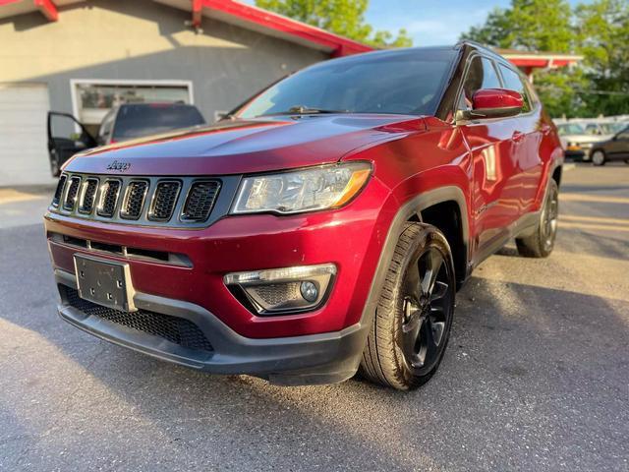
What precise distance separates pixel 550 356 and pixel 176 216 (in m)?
2.18

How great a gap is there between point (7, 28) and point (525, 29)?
39.2 m

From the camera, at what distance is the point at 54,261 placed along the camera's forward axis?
2.45 meters

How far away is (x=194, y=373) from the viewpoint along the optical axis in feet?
8.43

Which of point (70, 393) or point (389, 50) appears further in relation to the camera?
point (389, 50)

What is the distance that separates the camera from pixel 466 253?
270cm

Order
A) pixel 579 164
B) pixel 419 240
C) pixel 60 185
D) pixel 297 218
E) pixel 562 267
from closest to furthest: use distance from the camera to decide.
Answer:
pixel 297 218
pixel 419 240
pixel 60 185
pixel 562 267
pixel 579 164

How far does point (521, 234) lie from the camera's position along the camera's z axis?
4.02 metres

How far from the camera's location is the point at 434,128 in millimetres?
2457

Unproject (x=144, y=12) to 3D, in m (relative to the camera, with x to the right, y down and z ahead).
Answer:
(-4.44, -5.85, 12.72)

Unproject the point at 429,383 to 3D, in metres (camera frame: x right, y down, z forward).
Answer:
(0.58, 0.74, 2.45)

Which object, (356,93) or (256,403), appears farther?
(356,93)

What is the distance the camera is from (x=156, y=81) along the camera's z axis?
12922 millimetres

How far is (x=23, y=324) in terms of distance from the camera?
3332 mm

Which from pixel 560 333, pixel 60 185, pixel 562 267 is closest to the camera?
pixel 60 185

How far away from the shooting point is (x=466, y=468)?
71.9 inches

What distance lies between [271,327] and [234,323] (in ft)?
0.46

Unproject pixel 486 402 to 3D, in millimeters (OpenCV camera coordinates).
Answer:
(803, 776, 2262)

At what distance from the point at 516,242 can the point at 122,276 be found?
12.8ft

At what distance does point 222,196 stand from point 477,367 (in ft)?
5.53

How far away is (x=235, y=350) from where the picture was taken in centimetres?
183

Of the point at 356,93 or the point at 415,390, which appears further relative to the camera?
the point at 356,93

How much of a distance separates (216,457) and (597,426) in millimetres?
1597
